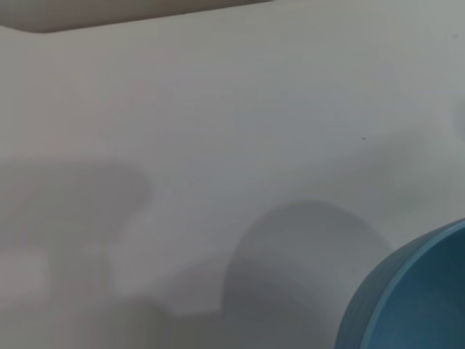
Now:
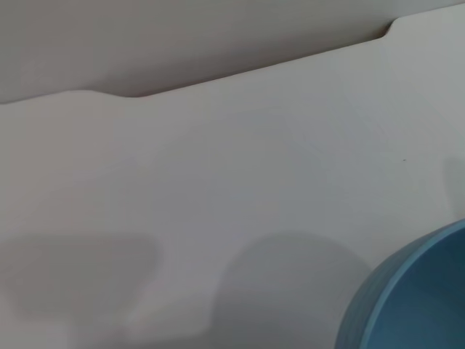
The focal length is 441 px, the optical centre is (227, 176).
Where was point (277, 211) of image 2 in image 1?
[204, 194]
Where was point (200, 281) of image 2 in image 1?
[91, 280]
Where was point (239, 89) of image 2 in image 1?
[175, 33]
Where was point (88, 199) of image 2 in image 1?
out of view
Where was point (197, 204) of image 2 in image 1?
[101, 180]
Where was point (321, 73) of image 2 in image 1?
[281, 23]
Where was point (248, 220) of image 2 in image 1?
[165, 203]
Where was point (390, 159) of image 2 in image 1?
[350, 136]
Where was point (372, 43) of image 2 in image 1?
out of view
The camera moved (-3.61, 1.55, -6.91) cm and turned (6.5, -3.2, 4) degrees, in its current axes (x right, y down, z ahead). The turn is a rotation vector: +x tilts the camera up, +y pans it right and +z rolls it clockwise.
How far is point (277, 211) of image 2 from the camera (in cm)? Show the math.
Match in image 1: (204, 194)
Lens distortion: small
Corrected for the turn = (204, 194) rotated by (-6.5, 3.2, -4) degrees = (232, 245)
Parallax in x = 232 - 277 = -45 px
Pixels from centre = 232 - 227 = 5 px
Depth = (focal length · move right - pixels from centre · move ahead) / parallax = (441 · (-3.61) - 5 · (-6.91)) / (-45) = (-1592.01 - (-34.55)) / (-45) = -1557.46 / (-45) = 34.6 cm
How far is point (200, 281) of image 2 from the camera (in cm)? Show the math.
Match in image 1: (91, 280)
Lens distortion: small
Corrected for the turn = (91, 280) rotated by (-6.5, 3.2, -4) degrees = (123, 341)
Parallax in x = 123 - 200 = -77 px
Pixels from centre = 123 - 227 = -104 px
Depth = (focal length · move right - pixels from centre · move ahead) / parallax = (441 · (-3.61) - (-104) · (-6.91)) / (-77) = (-1592.01 - 718.64) / (-77) = -2310.65 / (-77) = 30.0 cm
